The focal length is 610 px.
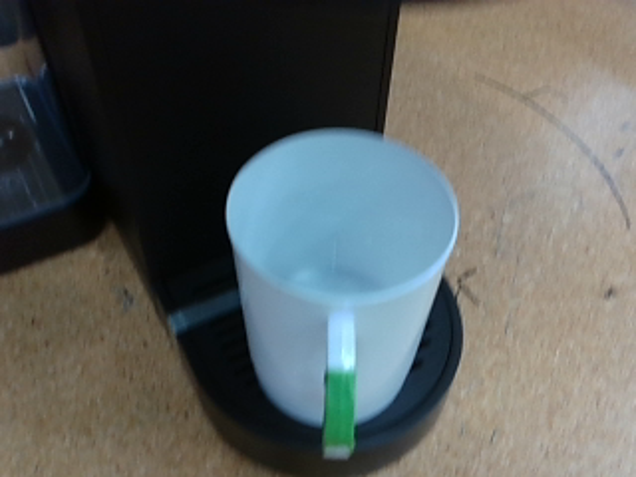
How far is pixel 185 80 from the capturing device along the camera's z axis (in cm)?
20.9

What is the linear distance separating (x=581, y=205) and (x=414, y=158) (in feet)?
0.623

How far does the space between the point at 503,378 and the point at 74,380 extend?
7.53 inches

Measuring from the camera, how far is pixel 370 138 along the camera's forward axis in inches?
8.38

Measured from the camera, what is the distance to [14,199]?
0.291 metres

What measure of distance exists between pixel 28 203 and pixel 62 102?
0.051 metres

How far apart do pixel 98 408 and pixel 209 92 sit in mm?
143

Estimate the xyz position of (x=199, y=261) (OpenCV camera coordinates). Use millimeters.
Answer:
(-58, 11, 273)

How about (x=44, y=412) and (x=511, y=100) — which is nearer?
(x=44, y=412)

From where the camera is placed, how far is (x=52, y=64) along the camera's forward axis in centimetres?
26.5

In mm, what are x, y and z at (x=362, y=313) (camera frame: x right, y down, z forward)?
(10, 21, 171)

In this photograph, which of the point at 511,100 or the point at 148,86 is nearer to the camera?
the point at 148,86

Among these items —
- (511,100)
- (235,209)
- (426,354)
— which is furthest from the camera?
(511,100)

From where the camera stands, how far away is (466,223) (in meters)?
0.342

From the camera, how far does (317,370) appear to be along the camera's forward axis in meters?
0.197

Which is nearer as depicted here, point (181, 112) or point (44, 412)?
point (181, 112)

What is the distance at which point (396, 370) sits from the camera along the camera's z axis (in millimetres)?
213

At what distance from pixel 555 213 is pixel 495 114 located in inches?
3.69

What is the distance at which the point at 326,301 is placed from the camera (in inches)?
6.59

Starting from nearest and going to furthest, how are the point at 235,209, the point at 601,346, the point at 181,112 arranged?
the point at 235,209 < the point at 181,112 < the point at 601,346

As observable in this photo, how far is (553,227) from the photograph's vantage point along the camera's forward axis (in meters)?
0.343

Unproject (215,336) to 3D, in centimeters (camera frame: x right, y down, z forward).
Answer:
(-4.7, 4.1, 25.3)

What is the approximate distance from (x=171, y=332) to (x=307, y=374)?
0.083 m
